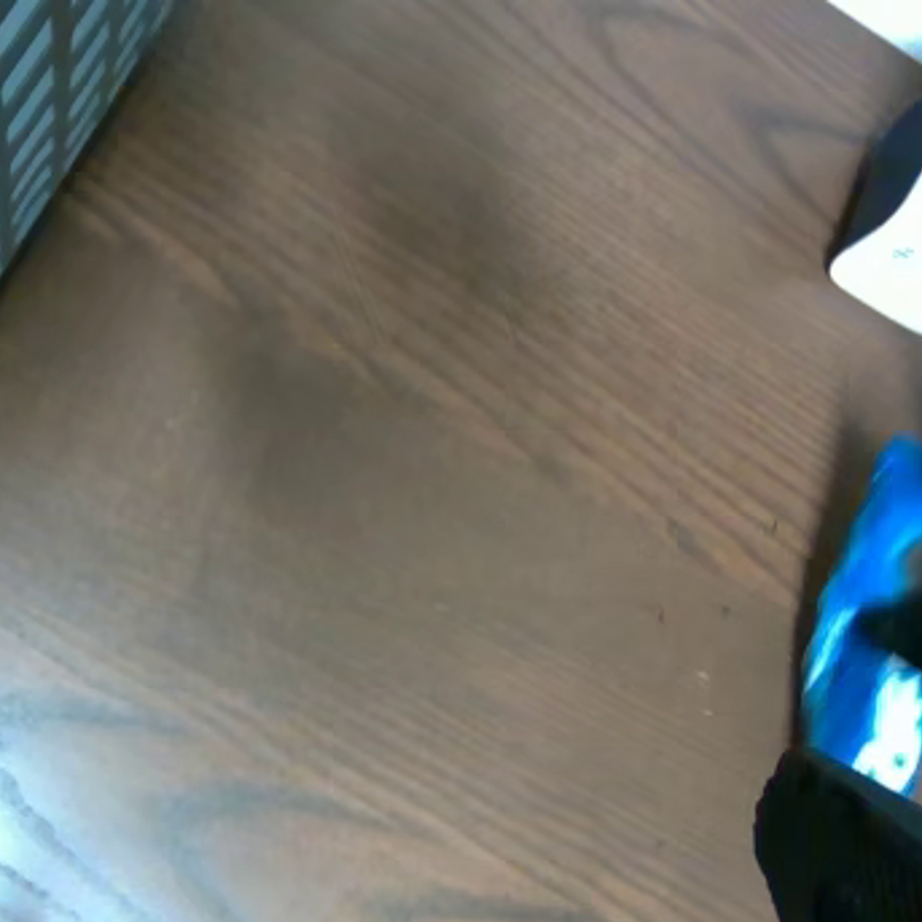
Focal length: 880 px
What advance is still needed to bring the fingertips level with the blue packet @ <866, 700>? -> 266mm
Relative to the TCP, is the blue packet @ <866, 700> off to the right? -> yes
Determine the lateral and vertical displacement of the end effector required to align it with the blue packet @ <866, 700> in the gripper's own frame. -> right by 259mm / down by 210mm
